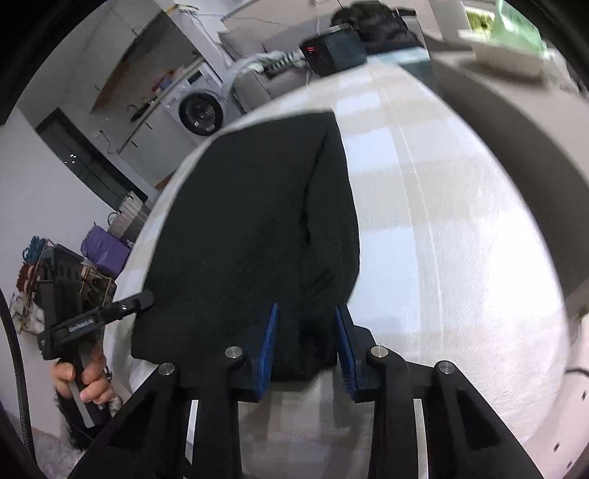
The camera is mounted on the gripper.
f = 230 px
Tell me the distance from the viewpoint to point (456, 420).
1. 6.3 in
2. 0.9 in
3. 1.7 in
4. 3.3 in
3. 1.7 in
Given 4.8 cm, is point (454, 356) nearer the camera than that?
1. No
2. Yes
1. No
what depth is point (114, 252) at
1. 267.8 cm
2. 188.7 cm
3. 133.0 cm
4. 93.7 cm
3. 133.0 cm
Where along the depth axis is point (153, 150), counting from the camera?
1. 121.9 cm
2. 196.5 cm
2. 196.5 cm
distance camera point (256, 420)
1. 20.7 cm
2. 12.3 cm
2. 12.3 cm
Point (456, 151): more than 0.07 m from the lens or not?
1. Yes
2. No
1. Yes
